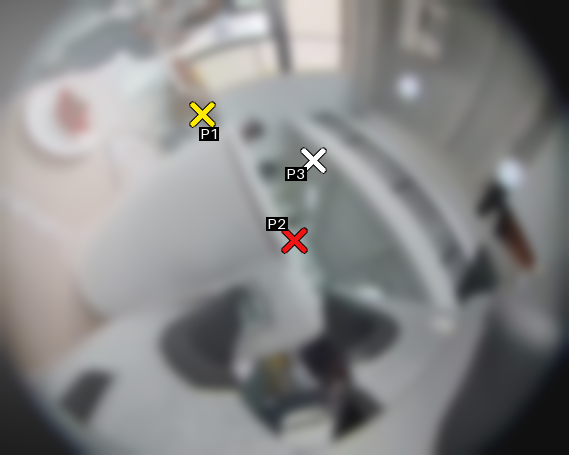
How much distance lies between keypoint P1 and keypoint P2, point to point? approximately 5.79 meters
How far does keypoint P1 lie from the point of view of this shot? approximately 1.91 meters
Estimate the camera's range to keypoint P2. approximately 6.46 meters
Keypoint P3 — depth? approximately 3.60 meters
